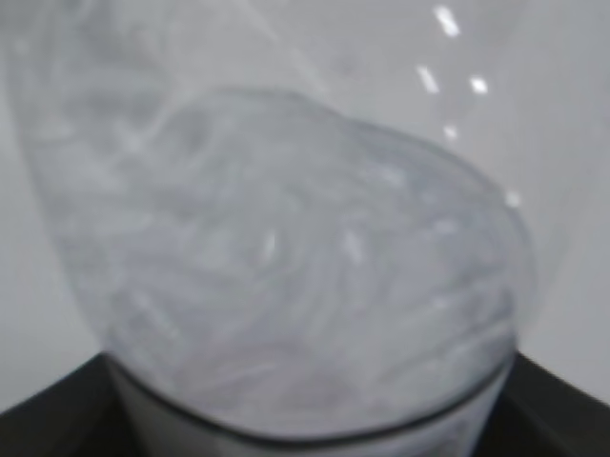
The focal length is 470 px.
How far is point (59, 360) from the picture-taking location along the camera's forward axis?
23.3cm

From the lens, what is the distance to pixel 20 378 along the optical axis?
0.215 metres

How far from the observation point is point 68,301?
0.830ft

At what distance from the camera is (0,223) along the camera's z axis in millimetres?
248

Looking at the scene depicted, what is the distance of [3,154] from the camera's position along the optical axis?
0.273 metres

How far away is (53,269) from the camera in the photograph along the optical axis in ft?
0.843

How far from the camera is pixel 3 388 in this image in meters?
0.208

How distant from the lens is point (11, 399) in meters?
0.208

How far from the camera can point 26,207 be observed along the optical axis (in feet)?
0.866
